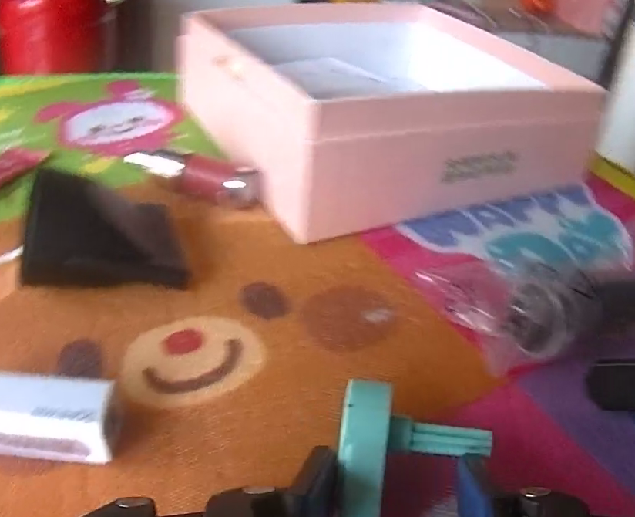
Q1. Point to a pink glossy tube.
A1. (209,174)

